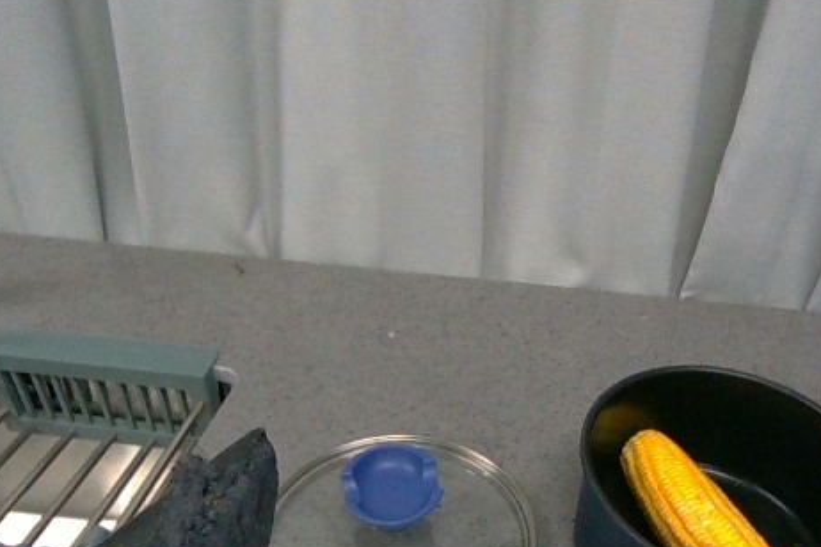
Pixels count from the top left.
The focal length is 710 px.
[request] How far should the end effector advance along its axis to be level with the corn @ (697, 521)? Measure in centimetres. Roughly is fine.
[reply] 20 cm.
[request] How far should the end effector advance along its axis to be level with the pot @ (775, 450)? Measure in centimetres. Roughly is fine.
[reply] 28 cm.
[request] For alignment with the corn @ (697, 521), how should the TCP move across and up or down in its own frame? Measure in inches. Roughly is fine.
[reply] Right: 4 in / down: 8 in.
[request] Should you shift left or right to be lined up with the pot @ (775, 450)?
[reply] Right.
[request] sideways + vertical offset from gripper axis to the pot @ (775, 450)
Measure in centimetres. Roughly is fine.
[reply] Right: 17 cm / down: 23 cm.
